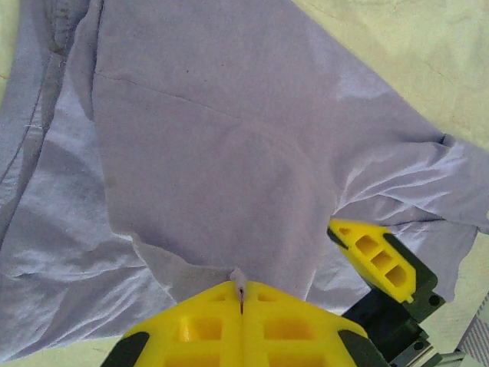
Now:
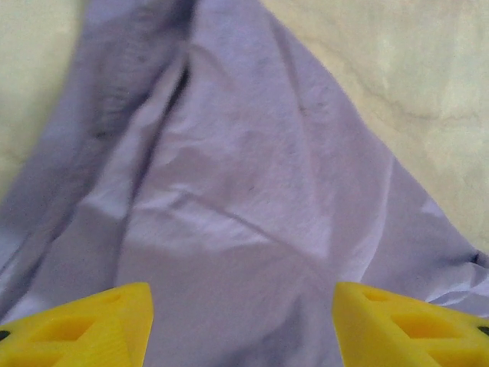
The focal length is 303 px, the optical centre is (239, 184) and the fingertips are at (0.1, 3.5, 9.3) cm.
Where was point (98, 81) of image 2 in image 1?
[46, 6]
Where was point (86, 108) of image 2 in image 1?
[42, 30]
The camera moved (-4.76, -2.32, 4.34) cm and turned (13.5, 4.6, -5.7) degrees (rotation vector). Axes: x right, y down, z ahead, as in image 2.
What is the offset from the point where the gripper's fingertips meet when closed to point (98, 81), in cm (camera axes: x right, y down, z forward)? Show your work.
In image 1: (46, 6)
Lens distortion: small
Corrected for the turn = (46, 6) rotated by (-13.5, -4.6, 5.7) degrees = (48, 68)
Shift in x = 48 - 98 = -50 px
Pixels from centre = 48 - 239 = -191 px
Depth = (focal length * move right - pixels from centre * move ahead) / shift = (303 * (-4.76) - (-191) * 4.34) / (-50) = (-1442.28 - (-828.94)) / (-50) = -613.34 / (-50) = 12.3 cm
Right of the camera = (x - centre x) * depth / focal length = (98 - 239) * 12.3 / 303 = -5.7 cm
Down from the camera = (y - centre y) * depth / focal length = (81 - 184) * 12.3 / 303 = -4.2 cm
Offset = (right, down, depth) - fingertips = (-5.7, -4.2, 12.3) - (0.1, 3.5, 9.3) = (-5.8, -7.7, 3.0) cm
Would the fingertips close on that exact spot? no
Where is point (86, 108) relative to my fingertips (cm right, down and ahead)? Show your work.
In image 1: (42, 30)
Lens distortion: small
Corrected for the turn = (42, 30) rotated by (-13.5, -4.6, 5.7) degrees = (39, 88)
Shift in x = 39 - 86 = -47 px
Pixels from centre = 39 - 239 = -200 px
Depth = (focal length * move right - pixels from centre * move ahead) / shift = (303 * (-4.76) - (-200) * 4.34) / (-47) = (-1442.28 - (-868)) / (-47) = -574.28 / (-47) = 12.2 cm
Right of the camera = (x - centre x) * depth / focal length = (86 - 239) * 12.2 / 303 = -6.2 cm
Down from the camera = (y - centre y) * depth / focal length = (108 - 184) * 12.2 / 303 = -3.1 cm
Offset = (right, down, depth) - fingertips = (-6.2, -3.1, 12.2) - (0.1, 3.5, 9.3) = (-6.3, -6.6, 2.9) cm
Would the fingertips close on that exact spot? no
